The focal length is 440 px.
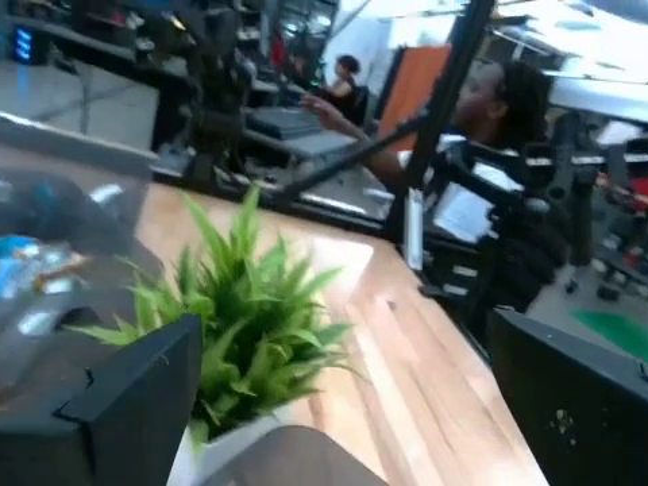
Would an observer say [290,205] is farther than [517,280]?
No

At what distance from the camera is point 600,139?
0.789 m

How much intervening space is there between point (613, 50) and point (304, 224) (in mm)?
5370

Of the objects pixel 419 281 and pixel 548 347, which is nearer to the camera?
pixel 548 347

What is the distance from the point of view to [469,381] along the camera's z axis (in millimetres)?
459

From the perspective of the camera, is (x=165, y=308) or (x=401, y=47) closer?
(x=165, y=308)

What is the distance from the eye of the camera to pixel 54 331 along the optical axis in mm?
253

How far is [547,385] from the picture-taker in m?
0.085

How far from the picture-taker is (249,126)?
3.424ft

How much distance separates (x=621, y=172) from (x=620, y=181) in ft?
0.051

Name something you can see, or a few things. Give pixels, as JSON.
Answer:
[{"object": "person", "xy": [501, 115]}]

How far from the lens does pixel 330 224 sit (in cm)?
80.0

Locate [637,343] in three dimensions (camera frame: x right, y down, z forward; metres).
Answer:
(2.338, 0.752, 3.347)

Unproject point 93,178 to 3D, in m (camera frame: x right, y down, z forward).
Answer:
(-0.289, -0.081, 0.533)

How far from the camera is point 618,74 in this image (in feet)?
15.317

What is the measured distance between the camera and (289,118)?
4.155 ft

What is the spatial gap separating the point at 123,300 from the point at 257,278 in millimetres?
121

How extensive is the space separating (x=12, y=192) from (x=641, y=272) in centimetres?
475.5
